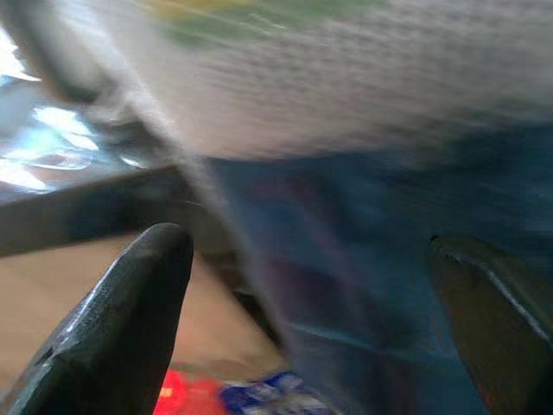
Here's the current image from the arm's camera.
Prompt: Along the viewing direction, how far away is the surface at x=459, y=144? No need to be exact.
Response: approx. 16 centimetres

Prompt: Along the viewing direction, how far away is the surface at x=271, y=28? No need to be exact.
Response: approx. 14 centimetres

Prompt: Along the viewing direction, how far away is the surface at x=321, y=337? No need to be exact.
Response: approx. 36 centimetres

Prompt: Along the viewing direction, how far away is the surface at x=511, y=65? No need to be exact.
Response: approx. 13 centimetres

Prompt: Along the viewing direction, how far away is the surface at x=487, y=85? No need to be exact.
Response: approx. 14 centimetres

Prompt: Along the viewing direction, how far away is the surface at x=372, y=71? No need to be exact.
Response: approx. 14 centimetres

